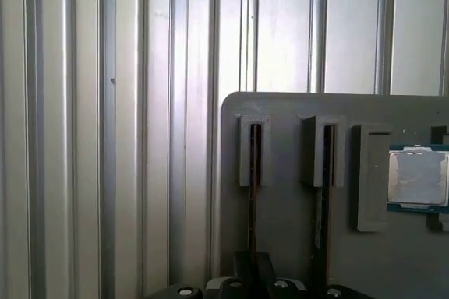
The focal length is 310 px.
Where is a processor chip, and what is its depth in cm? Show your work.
Position in the image: (420, 169)
Opposite edges: (420, 211), (422, 146)
Apparent size = sqrt((422 - 420)**2 + (211 - 146)**2) = 65 px
Real size ~ 3.6 cm
Depth = focal length * real size / apparent size = 310 * 3.6 / 65 = 17.2 cm
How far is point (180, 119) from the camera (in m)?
0.171
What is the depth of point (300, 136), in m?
0.168
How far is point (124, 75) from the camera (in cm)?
16.8
